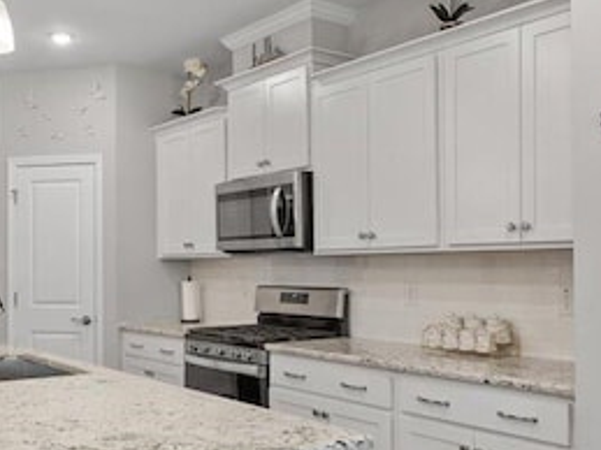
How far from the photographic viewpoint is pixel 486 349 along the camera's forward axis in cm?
323

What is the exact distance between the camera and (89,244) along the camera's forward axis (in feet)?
16.1

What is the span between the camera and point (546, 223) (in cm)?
293

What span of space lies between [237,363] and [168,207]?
5.31 feet

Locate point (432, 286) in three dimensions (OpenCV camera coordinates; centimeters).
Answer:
(62, 31, 367)

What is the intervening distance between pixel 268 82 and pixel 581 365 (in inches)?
95.3

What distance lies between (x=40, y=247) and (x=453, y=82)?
3.07 m

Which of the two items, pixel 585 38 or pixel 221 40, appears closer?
pixel 585 38

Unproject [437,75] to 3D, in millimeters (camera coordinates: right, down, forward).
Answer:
(572, -647, 3332)

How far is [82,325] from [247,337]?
1.59 m

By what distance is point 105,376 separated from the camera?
2.39 m

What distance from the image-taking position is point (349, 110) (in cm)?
371

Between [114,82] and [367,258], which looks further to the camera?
[114,82]

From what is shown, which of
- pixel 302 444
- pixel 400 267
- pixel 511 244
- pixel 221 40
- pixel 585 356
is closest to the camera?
pixel 302 444

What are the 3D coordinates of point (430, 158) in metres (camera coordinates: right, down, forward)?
(0.55, -0.28, 3.34)

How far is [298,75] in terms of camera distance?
4.00 m

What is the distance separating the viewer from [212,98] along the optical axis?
17.4ft

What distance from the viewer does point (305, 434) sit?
5.18ft

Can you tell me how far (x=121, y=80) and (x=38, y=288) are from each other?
161 centimetres

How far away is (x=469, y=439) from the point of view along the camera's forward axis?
2774 millimetres

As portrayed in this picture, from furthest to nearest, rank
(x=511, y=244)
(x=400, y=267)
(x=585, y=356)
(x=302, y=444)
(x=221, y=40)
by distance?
(x=221, y=40)
(x=400, y=267)
(x=511, y=244)
(x=585, y=356)
(x=302, y=444)

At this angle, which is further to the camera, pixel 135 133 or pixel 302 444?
pixel 135 133

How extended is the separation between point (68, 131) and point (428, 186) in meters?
2.84
